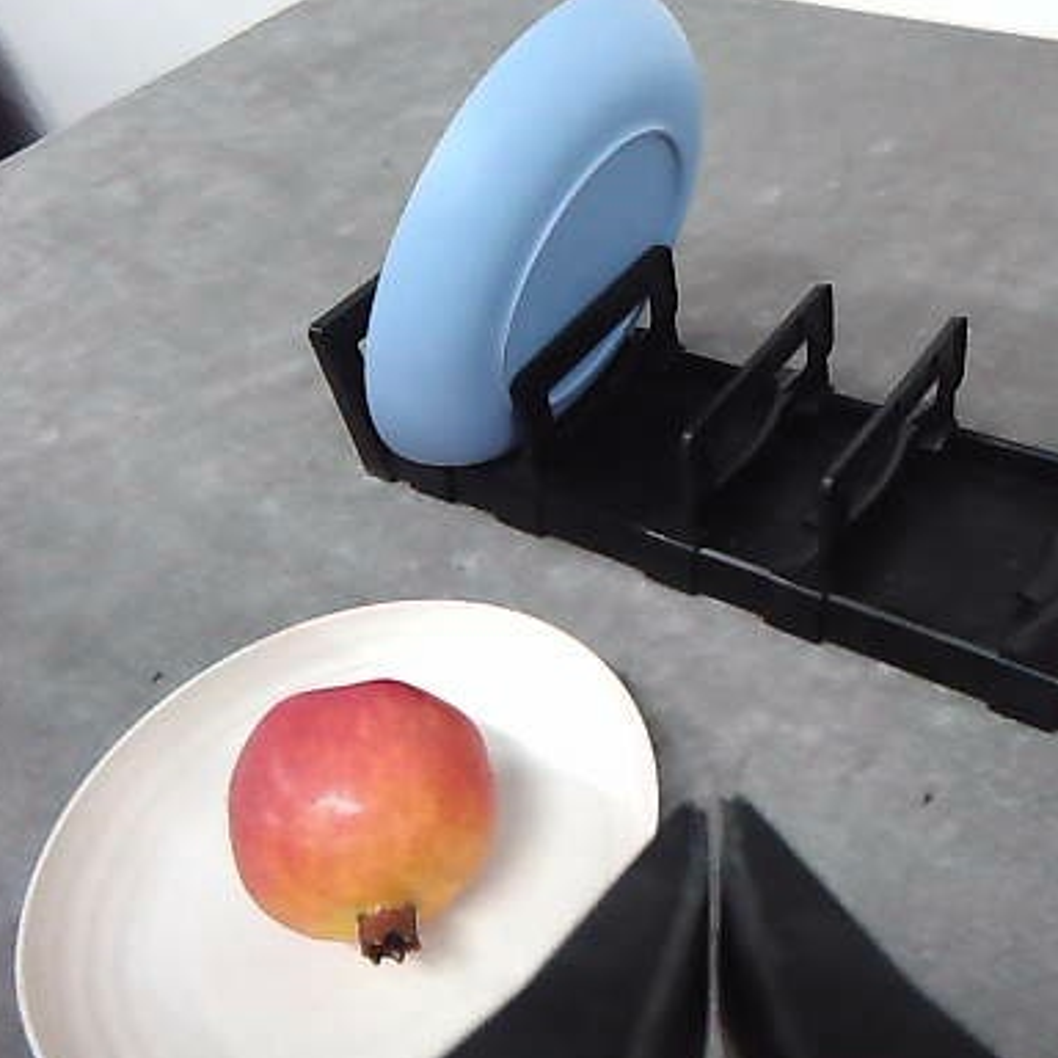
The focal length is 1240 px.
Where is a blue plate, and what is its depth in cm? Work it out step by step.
Pixel: (560, 169)
Opposite edges: (374, 420), (679, 29)
Apparent span = √((679 − 374)² + (420 − 29)²) = 496 px
True span ≈ 18.2 cm
Distance from the camera = focal length × true span / apparent span = 1240 × 18.2 / 496 = 45.5 cm
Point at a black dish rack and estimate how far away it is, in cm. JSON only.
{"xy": [902, 535], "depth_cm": 48.5}
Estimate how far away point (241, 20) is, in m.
1.216
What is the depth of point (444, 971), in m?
0.379
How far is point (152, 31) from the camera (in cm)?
131.2
